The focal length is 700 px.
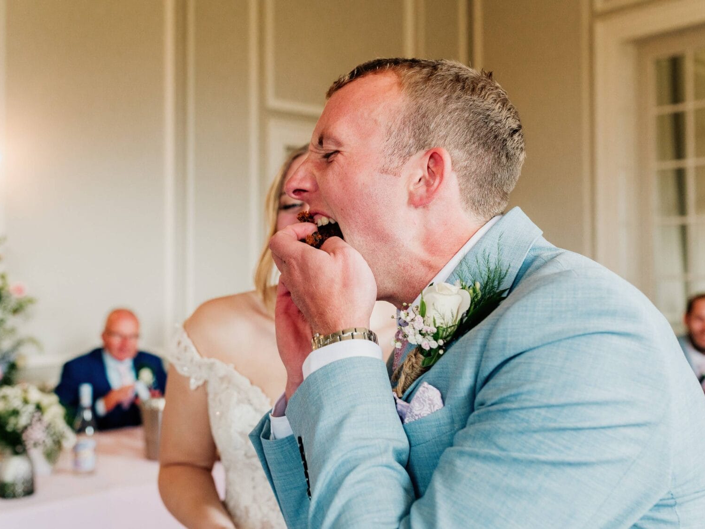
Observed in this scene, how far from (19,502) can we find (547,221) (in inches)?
180

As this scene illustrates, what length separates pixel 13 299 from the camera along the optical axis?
403 cm

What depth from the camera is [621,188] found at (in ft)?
18.1

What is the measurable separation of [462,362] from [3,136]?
4.40m

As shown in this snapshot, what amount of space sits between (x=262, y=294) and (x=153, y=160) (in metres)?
3.34

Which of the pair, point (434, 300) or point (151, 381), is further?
point (151, 381)

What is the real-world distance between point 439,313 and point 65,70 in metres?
4.41

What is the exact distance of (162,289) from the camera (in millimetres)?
5074

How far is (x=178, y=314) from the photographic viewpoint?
5136 millimetres

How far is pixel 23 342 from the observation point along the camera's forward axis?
4220mm

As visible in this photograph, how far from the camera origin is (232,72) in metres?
5.29

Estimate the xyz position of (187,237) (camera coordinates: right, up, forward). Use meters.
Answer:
(-1.21, 0.20, 5.14)

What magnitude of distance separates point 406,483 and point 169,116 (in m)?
4.64

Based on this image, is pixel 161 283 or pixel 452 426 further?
pixel 161 283

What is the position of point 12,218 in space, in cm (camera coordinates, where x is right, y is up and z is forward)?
(-218, 29, 450)

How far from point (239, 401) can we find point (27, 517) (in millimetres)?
998

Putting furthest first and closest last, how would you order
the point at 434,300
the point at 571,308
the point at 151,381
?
the point at 151,381 > the point at 434,300 > the point at 571,308

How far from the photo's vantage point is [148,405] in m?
2.75

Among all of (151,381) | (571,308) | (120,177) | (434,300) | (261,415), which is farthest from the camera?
(120,177)

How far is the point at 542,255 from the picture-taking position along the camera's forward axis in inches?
40.8

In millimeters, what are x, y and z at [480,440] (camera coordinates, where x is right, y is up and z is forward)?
(146, -201, 805)

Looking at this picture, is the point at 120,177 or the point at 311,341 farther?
the point at 120,177

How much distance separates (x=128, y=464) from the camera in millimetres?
2856
